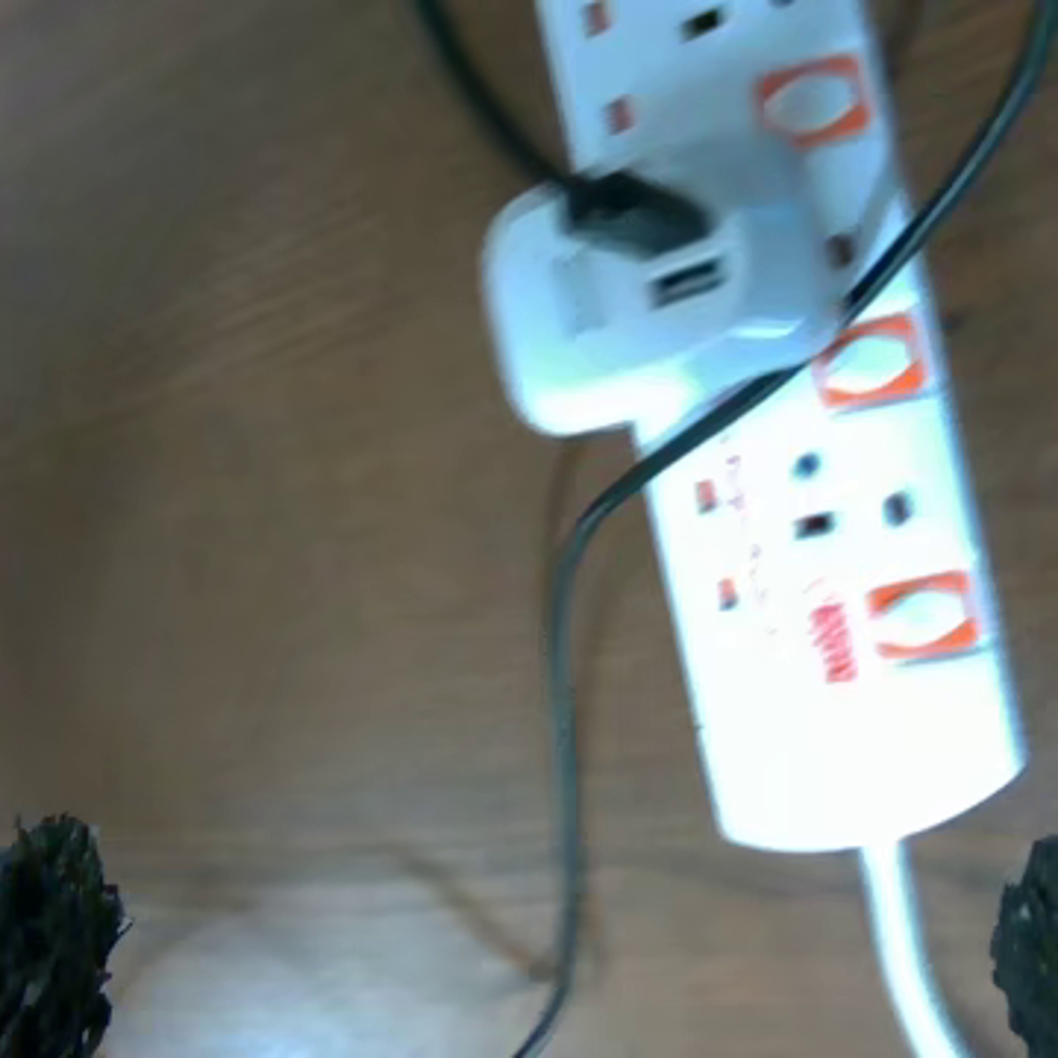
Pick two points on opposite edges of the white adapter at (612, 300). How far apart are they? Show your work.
Real size ≈ 6.5 cm
Edges: (496, 337), (822, 235)
Size in pixels = √((822 − 496)² + (337 − 235)²) = 342 px
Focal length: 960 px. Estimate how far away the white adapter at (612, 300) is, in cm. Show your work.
Depth = focal length × real size ÷ size in pixels = 960 × 6.5 ÷ 342 = 18.2 cm
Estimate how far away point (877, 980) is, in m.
0.237
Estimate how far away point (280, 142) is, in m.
0.282
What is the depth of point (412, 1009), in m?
0.298
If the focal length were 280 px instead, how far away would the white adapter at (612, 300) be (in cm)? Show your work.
Depth = focal length × real size ÷ size in pixels = 280 × 6.5 ÷ 342 = 5.3 cm
